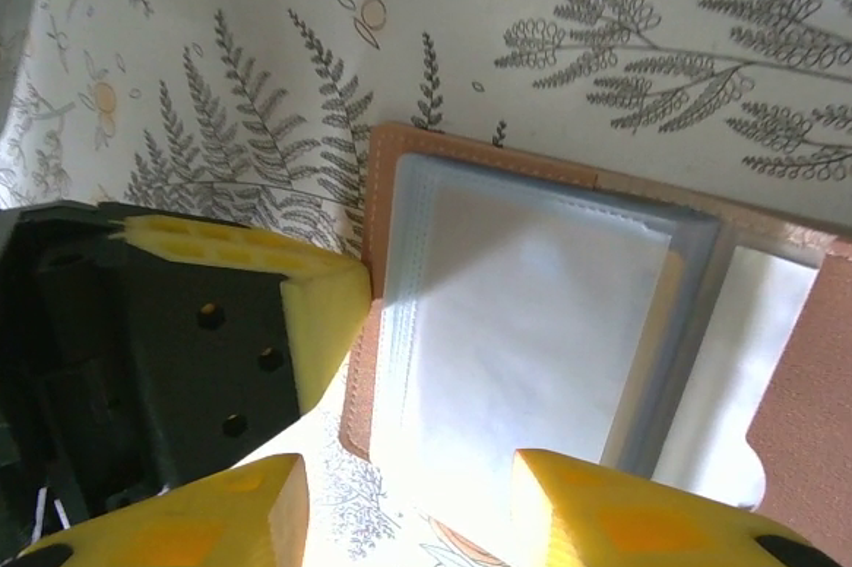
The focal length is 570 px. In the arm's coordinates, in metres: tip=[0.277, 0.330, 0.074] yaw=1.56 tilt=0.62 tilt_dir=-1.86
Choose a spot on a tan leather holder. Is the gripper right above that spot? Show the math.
Tan leather holder: at (810, 425)
Where the gripper would land: (520, 370)
Error right in the picture ≈ 0.054 m
Error up in the picture ≈ 0.003 m
Picture right, in the arm's axes = (cos(yaw), sin(yaw)) = (cos(1.56), sin(1.56)) = (0.011, 1.000)
Picture up, in the arm's axes = (-sin(yaw), cos(yaw)) = (-1.000, 0.011)
Move = error right × picture right + error up × picture up = 0.054 × (0.011, 1.000) + 0.003 × (-1.000, 0.011) = (-0.002, 0.054) m
Goal = tip + move = (0.277, 0.330) + (-0.002, 0.054) = (0.275, 0.384) m
Distance to move = √((-0.002)² + 0.054²) = 0.054 m
Lined up (within 0.02 m)? 0.054 ≥ 0.02, so no
